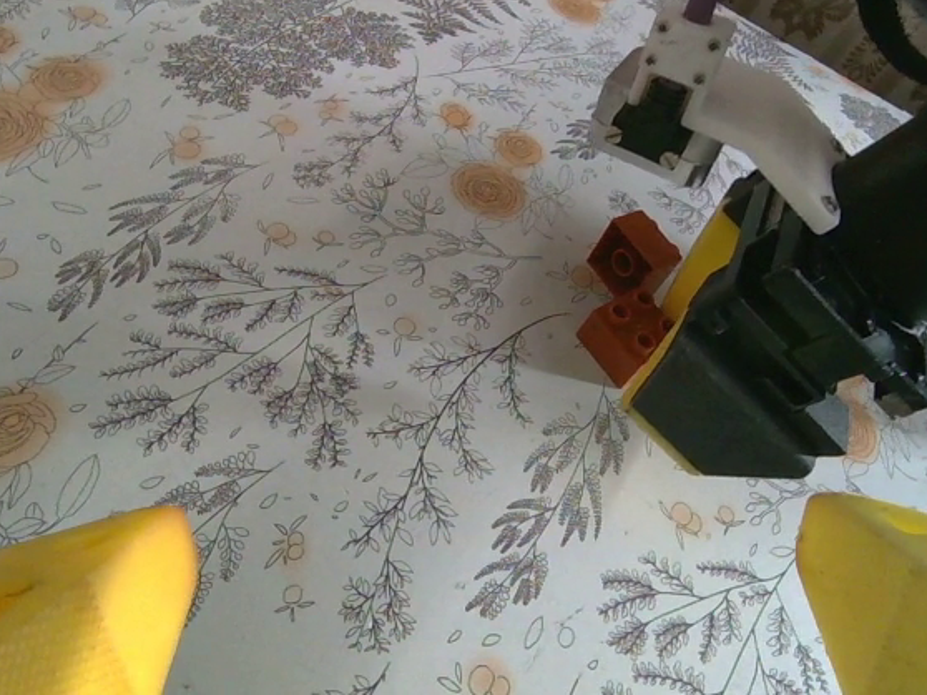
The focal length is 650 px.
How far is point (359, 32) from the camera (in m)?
0.377
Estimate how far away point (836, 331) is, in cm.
16.8
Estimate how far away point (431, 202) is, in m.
0.313
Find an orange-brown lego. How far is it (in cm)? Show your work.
Pixel: (633, 255)
Edges: (607, 231), (661, 285)
Apparent size = √((661 - 607)² + (285 - 231)²) = 76 px
True size ≈ 3.6 cm
Distance = focal length · true size / apparent size = 650 · 3.6 / 76 = 30.8 cm
